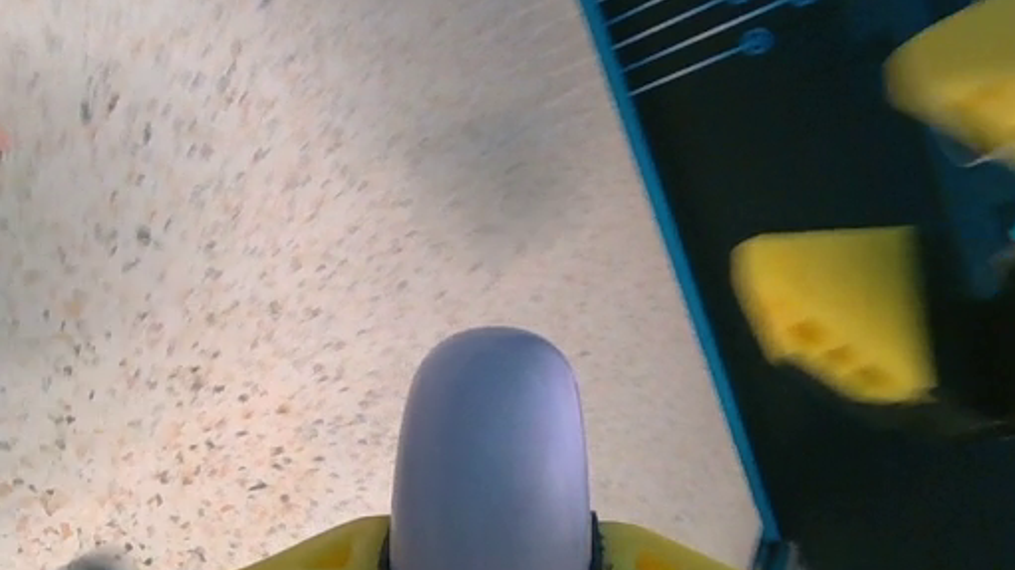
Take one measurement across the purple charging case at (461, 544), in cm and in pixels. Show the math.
True size ≈ 2.0 cm
Opposite edges: (390, 544), (592, 544)
Apparent size = 592 − 390 = 202 px
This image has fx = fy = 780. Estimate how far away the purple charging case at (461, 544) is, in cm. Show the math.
Distance from the camera = focal length × true size ÷ apparent size = 780 × 2.0 ÷ 202 = 7.7 cm
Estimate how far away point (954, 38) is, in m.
0.159
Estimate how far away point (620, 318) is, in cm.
42.7
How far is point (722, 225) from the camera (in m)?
0.571
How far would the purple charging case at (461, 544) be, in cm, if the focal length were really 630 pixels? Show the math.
Distance from the camera = focal length × true size ÷ apparent size = 630 × 2.0 ÷ 202 = 6.2 cm
